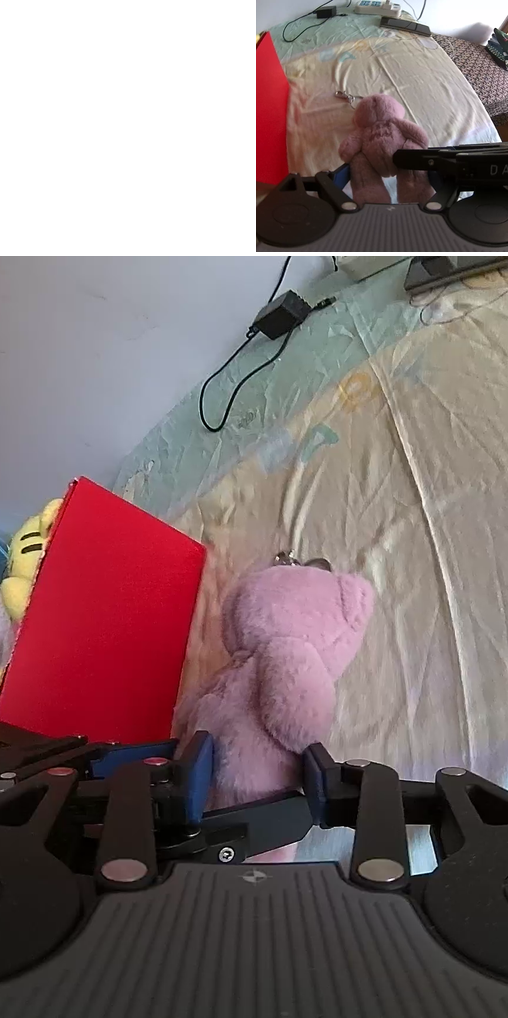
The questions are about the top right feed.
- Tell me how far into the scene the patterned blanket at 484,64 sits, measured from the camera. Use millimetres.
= 614
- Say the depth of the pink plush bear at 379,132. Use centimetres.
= 14.6
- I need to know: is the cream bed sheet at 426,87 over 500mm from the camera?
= no
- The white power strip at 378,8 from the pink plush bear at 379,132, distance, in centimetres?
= 47.7
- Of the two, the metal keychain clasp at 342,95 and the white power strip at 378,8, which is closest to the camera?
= metal keychain clasp
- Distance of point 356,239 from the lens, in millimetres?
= 38
